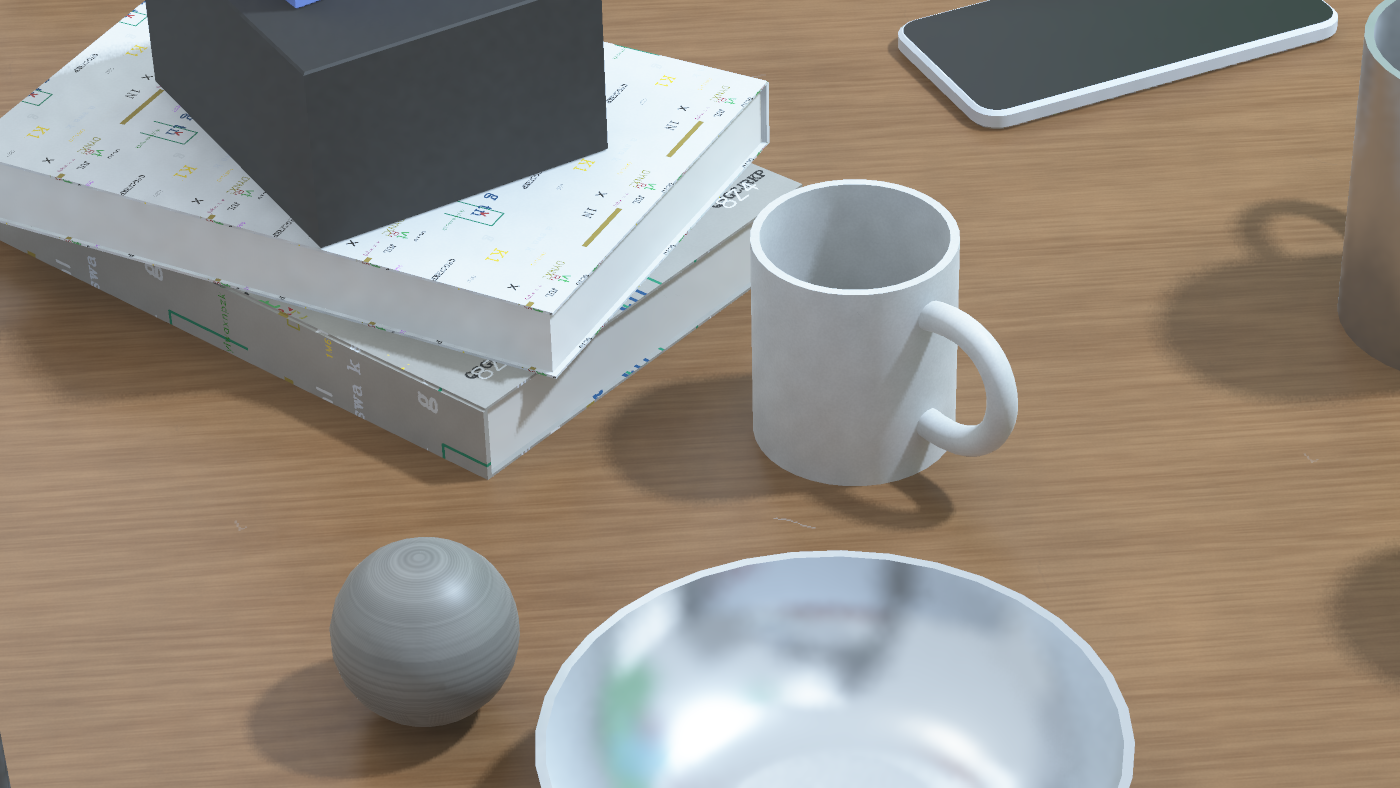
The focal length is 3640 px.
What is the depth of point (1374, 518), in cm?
116.2
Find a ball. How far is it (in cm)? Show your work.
Position in the image: (424, 631)
Endpoints: (378, 714), (471, 549)
Apparent span = √((471 - 378)² + (714 - 549)²) = 189 px
True span ≈ 5.5 cm
Depth = focal length · true span / apparent span = 3640 · 5.5 / 189 = 105.9 cm
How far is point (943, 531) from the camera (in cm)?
116.1
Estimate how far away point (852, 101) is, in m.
1.375
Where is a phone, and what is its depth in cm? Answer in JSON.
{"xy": [1094, 48], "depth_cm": 138.6}
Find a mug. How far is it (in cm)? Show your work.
Position in the image: (868, 348)
Endpoints: (881, 181), (886, 482)
Apparent span = √((886 - 881)² + (482 - 181)²) = 301 px
True span ≈ 9.8 cm
Depth = focal length · true span / apparent span = 3640 · 9.8 / 301 = 118.5 cm
